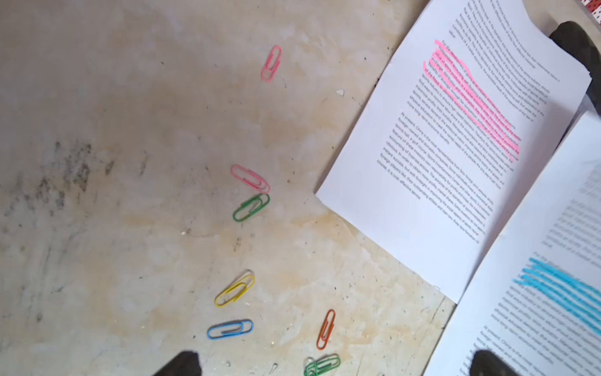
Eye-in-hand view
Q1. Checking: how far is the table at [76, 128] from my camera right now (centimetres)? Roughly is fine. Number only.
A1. 18

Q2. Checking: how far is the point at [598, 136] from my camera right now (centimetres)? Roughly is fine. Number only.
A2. 25

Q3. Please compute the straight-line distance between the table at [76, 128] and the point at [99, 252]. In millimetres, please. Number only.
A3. 66

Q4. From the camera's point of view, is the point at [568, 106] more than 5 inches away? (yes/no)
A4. Yes.

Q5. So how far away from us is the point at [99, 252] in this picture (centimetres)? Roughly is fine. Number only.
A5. 17

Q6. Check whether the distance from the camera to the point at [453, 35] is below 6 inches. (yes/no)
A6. No.

